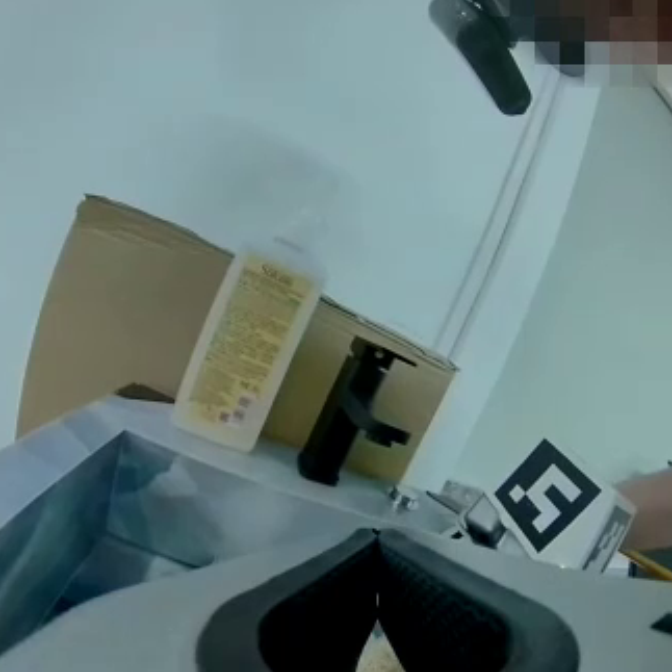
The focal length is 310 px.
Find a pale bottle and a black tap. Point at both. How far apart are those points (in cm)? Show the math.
Pale bottle: pixel (242, 350), depth ≈ 30.2 cm
Black tap: pixel (348, 404), depth ≈ 30.2 cm
Difference in the image plane ≈ 12.0 cm
Depth difference = 30.2 − 30.2 = 0.0 cm
Straight-line distance = √(difference in the image plane² + depth difference²) = √(12.0² + 0.0²) = 12.0 cm
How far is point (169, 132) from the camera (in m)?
0.34
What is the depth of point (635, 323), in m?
0.83
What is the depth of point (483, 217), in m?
0.49
